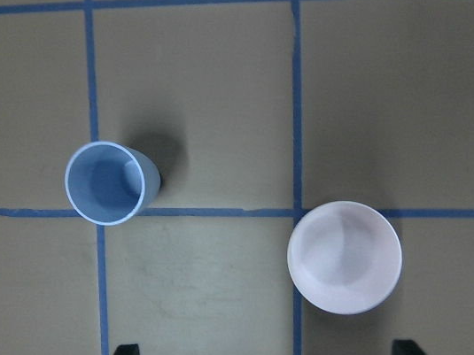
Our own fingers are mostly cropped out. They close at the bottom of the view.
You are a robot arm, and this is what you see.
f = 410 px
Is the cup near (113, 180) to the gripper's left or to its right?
Easy: left.
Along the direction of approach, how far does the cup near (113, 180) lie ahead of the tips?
328 mm or so.
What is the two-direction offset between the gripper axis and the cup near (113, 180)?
Move the gripper 152 mm left and 48 mm up.
